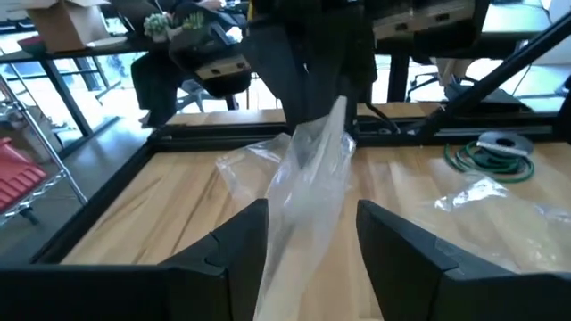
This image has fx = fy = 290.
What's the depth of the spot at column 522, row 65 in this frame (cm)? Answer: Estimated at 41.5 cm.
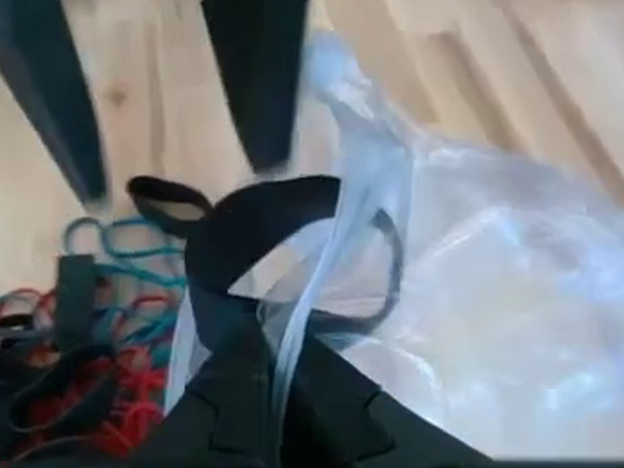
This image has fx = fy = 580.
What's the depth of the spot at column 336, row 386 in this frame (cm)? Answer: Estimated at 7.7 cm.
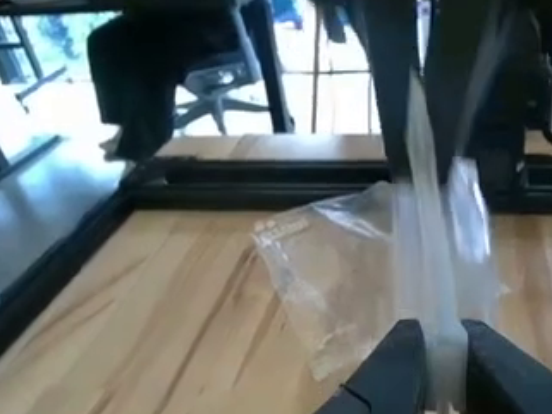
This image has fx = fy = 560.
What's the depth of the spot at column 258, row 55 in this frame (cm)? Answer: Estimated at 269.8 cm.
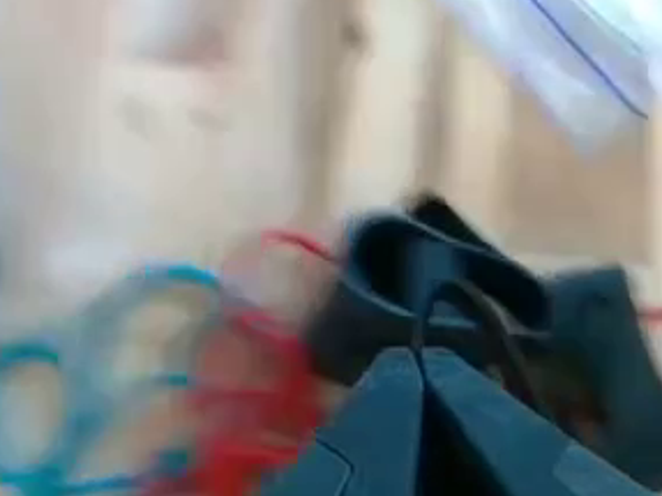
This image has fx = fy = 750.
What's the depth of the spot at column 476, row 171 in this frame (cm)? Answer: Estimated at 22.6 cm.
